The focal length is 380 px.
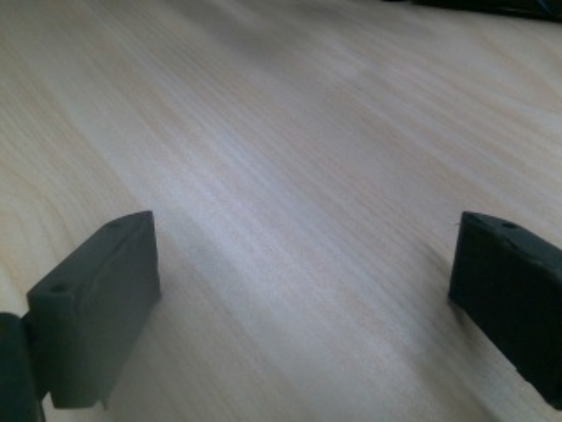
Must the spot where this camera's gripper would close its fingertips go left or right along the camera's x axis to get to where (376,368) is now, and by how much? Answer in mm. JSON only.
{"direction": "right", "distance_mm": 17}

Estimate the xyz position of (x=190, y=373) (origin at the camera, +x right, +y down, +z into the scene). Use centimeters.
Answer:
(-2.2, 4.0, 9.2)

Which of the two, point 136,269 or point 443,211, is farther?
point 443,211

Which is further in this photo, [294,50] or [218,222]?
[294,50]

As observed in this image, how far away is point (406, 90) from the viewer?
0.138 metres

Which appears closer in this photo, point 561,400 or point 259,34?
point 561,400

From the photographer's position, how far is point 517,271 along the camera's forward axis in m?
0.070

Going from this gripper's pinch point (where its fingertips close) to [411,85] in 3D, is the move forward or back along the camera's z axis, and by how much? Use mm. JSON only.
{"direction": "forward", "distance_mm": 27}

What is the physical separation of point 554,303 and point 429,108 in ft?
0.290

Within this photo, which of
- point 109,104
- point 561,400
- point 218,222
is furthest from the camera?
point 109,104

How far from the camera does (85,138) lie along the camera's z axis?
12.6 cm

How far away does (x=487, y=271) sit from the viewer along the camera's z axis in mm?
77

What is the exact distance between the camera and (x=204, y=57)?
146 millimetres

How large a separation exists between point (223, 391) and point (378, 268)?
51mm

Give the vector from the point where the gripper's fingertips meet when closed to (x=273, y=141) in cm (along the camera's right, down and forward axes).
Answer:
(-0.9, -2.9, 1.4)

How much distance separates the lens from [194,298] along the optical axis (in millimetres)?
101

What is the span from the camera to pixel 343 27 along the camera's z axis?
0.510 feet

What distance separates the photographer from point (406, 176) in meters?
0.120

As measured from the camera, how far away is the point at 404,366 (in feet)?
0.307

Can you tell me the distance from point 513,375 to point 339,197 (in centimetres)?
6.3

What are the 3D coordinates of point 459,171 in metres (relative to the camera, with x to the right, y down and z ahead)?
(0.056, -0.013, 0.121)

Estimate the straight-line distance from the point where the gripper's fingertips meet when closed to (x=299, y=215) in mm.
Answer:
5

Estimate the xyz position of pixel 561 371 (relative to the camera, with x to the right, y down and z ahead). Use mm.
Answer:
(45, 26, 62)

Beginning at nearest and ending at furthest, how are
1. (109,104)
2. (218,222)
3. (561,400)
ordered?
1. (561,400)
2. (218,222)
3. (109,104)

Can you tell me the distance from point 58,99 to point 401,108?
0.122 m

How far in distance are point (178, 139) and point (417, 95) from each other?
0.085 metres

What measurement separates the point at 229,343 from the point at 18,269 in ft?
0.206
